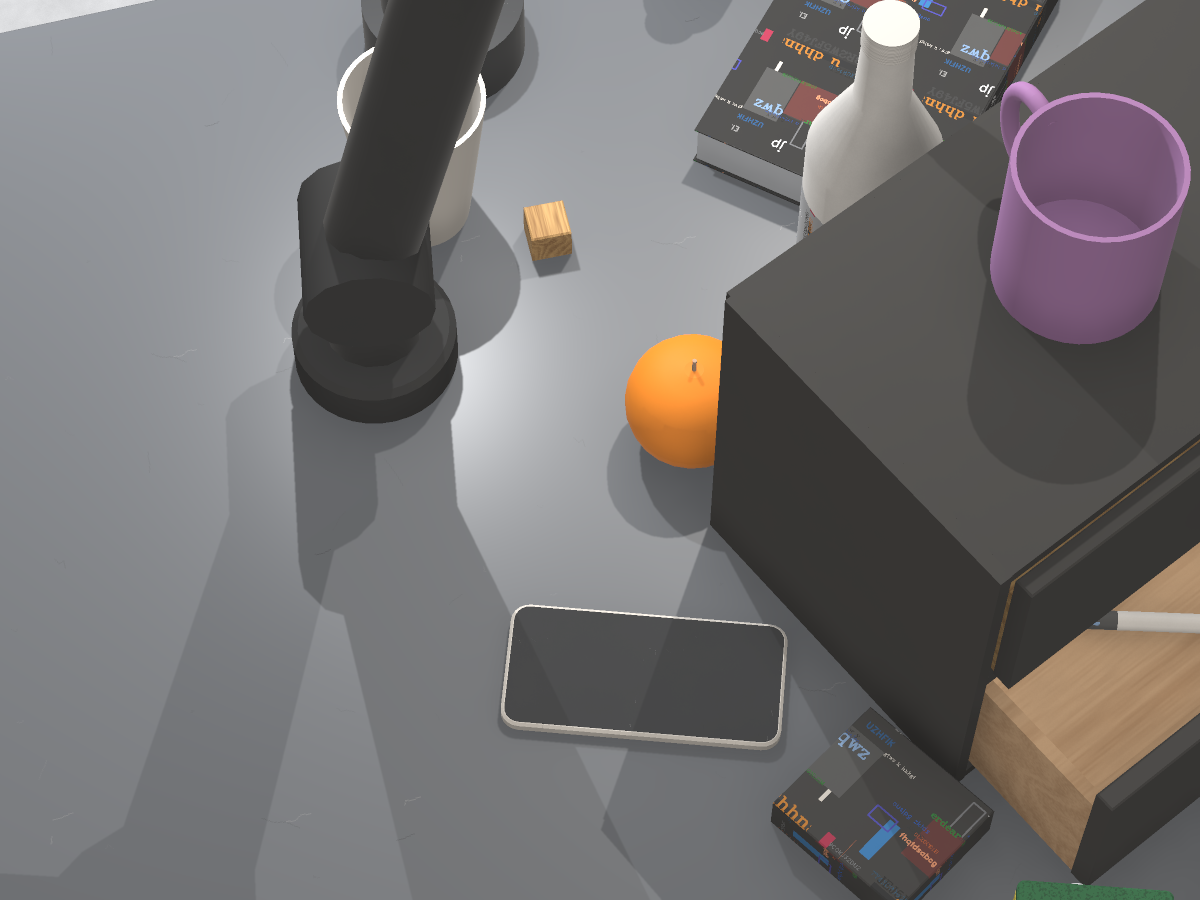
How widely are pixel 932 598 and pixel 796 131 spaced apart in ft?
1.35

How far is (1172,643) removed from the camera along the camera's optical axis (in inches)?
75.13

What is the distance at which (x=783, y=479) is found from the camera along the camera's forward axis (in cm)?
181.9

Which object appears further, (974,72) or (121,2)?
(121,2)

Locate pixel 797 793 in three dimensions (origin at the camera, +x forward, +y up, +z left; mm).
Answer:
(1845, -187, -108)

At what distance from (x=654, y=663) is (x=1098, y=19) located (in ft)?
1.76

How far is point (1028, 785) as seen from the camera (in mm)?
1824

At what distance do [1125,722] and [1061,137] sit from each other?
359 mm

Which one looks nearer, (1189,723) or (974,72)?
(1189,723)

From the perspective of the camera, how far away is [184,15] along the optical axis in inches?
83.96

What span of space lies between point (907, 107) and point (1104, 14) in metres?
0.37

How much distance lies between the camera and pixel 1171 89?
180.7 centimetres

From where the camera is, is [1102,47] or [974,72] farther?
[974,72]

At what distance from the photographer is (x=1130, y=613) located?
1906 mm

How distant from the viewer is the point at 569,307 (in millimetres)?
2028

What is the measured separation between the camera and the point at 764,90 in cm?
206.5

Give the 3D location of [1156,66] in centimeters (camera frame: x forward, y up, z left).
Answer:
(181.4, 20.6, -29.9)
